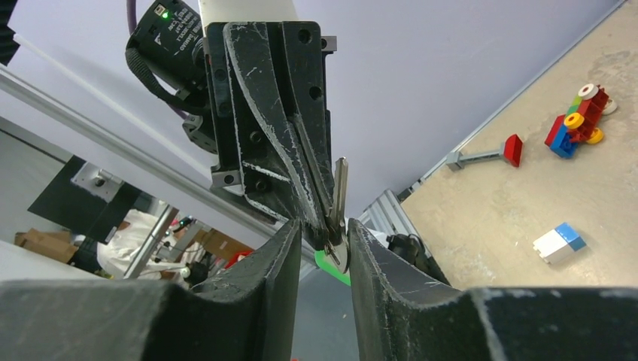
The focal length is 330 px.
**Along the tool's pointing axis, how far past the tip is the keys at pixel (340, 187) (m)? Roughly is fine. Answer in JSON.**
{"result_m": 0.02}

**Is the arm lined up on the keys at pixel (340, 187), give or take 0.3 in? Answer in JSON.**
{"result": false}

